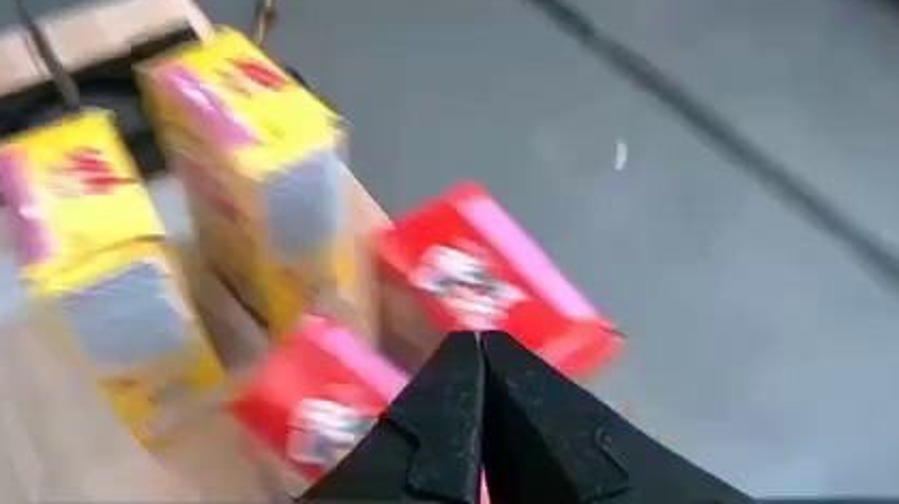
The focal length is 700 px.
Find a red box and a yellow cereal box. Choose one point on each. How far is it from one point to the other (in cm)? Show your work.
Red box: pixel (470, 277), depth ≈ 21.1 cm
Yellow cereal box: pixel (101, 269), depth ≈ 20.8 cm
Gap in the image plane ≈ 11.1 cm
Depth gap = 21.1 − 20.8 = 0.3 cm
Straight-line distance = √(gap in the image plane² + depth gap²) = √(11.1² + 0.3²) = 11.1 cm
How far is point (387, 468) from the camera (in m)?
0.063
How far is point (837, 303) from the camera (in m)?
1.589
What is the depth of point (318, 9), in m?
2.226
